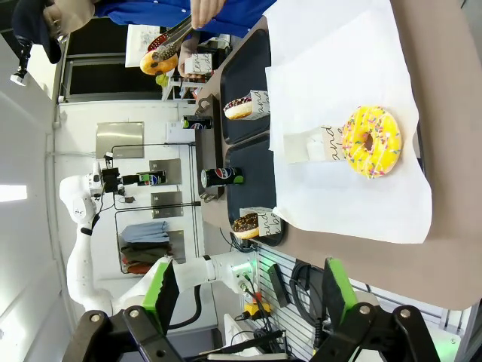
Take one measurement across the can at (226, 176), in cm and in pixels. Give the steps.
Real size: about 10.8 cm
Edge pixels: (201, 178), (242, 176)
Size in pixels = sqrt((242 - 201)^2 + (178 - 176)^2) = 41 px
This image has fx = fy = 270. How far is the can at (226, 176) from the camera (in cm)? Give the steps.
Distance from the camera = focal length * real size / size in pixels = 270 * 10.8 / 41 = 71.1 cm
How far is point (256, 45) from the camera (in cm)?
61.2
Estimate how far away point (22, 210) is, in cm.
209.4
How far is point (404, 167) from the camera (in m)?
0.280
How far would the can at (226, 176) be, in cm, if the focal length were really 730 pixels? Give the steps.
Distance from the camera = focal length * real size / size in pixels = 730 * 10.8 / 41 = 192.3 cm
